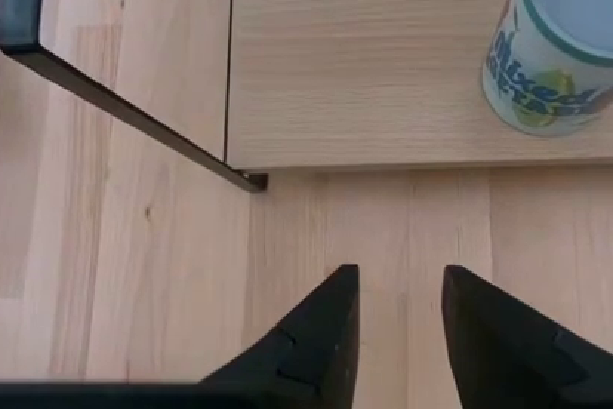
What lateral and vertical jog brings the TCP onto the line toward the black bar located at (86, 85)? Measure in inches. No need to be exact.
Left 3in, then up 2in
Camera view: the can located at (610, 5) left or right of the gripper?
Right
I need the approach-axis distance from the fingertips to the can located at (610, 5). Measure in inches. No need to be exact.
Roughly 3in
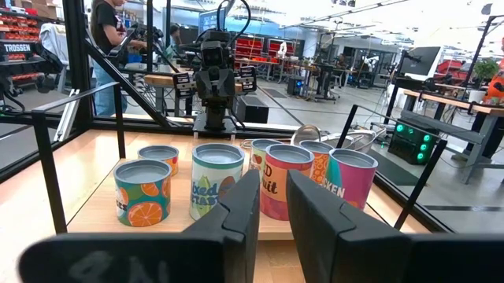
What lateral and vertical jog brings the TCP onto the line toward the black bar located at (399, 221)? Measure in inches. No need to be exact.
Right 7in, then down 6in
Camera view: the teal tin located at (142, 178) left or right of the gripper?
Left
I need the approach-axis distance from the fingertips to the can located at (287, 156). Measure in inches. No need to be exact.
Roughly 9in
